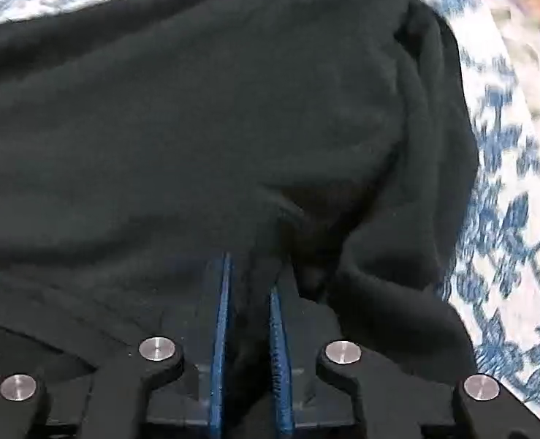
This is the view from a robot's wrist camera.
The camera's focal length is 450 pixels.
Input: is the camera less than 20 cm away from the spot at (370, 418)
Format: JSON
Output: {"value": true}
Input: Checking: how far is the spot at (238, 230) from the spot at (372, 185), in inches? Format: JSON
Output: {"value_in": 1.9}
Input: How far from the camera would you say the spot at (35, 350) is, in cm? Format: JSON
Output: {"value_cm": 14.6}
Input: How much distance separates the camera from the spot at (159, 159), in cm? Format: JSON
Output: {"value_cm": 17.9}
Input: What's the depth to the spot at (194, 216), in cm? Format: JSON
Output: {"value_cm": 16.2}
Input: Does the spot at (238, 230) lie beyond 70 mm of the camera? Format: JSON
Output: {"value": true}
